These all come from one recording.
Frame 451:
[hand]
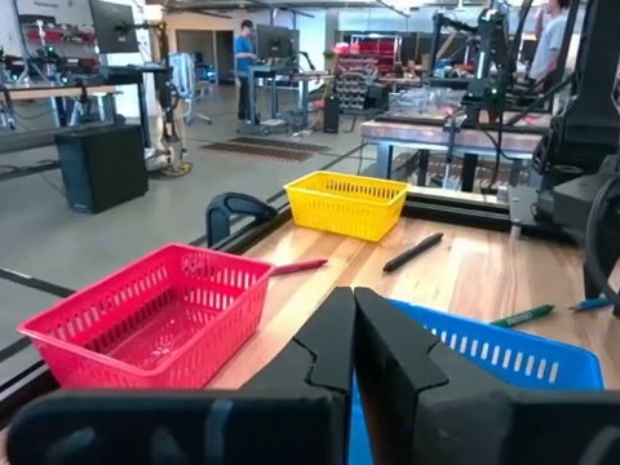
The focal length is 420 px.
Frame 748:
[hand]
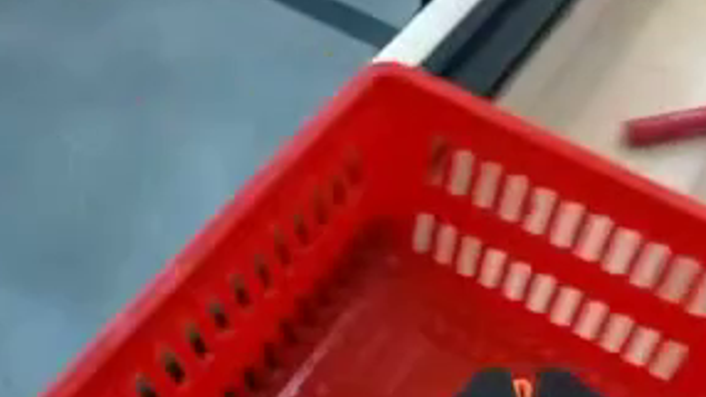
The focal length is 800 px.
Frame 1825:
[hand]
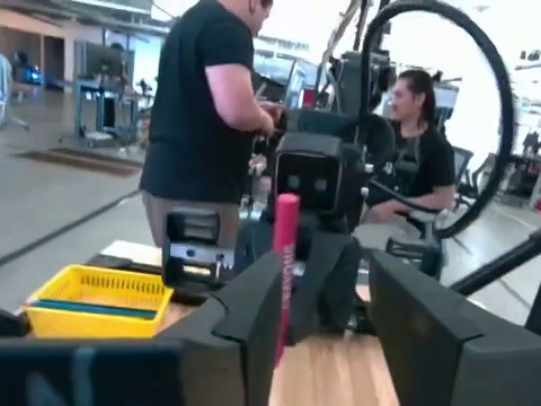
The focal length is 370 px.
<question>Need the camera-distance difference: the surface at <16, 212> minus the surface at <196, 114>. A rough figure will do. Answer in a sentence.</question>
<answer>The surface at <16, 212> is farther from the camera than the surface at <196, 114> by 183 cm.</answer>
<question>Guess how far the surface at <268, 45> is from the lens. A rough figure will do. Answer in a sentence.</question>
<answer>The scene depth at the surface at <268, 45> is 457 cm.</answer>
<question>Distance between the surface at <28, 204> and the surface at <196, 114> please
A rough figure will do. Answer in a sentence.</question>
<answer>The surface at <28, 204> and the surface at <196, 114> sit about 267 cm from each other.</answer>
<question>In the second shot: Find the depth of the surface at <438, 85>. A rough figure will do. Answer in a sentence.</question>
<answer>Looking through the camera, the surface at <438, 85> is about 18 cm away.</answer>
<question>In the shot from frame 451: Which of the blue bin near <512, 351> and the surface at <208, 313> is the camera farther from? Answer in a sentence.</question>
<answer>Between the blue bin near <512, 351> and the surface at <208, 313>, the greater distance from the camera belongs to the surface at <208, 313>.</answer>
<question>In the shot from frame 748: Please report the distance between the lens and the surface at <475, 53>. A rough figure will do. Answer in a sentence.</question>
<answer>The estimated depth of the surface at <475, 53> from the camera is 25 cm.</answer>
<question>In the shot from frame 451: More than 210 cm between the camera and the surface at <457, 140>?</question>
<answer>no</answer>
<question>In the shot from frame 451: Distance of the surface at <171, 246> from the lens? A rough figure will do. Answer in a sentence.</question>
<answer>Seen from the camera, the surface at <171, 246> lies at a depth of 38 cm.</answer>
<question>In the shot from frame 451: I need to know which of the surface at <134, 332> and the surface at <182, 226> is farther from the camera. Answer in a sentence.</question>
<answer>From the camera's viewpoint, the farther of the surface at <134, 332> and the surface at <182, 226> is the surface at <182, 226>.</answer>
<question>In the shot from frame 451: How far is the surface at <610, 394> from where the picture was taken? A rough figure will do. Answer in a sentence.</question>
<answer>The camera sees the surface at <610, 394> at a depth of 4 cm.</answer>
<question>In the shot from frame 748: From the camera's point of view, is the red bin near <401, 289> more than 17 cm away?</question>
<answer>yes</answer>
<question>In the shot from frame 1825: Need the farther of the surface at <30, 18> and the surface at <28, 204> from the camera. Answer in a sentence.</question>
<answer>Of the surface at <30, 18> and the surface at <28, 204>, the more distant from the viewpoint is the surface at <30, 18>.</answer>
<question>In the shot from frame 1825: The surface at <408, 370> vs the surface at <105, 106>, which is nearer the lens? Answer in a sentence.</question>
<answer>The surface at <408, 370> and the surface at <105, 106> differ in depth, and the closer of them is the surface at <408, 370>.</answer>
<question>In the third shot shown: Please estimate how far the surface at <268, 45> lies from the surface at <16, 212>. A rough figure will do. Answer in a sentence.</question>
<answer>The surface at <16, 212> lies at a distance from the surface at <268, 45> of about 325 cm.</answer>
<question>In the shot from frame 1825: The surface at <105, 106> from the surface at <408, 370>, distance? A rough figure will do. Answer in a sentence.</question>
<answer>The surface at <105, 106> and the surface at <408, 370> sit about 556 cm from each other.</answer>
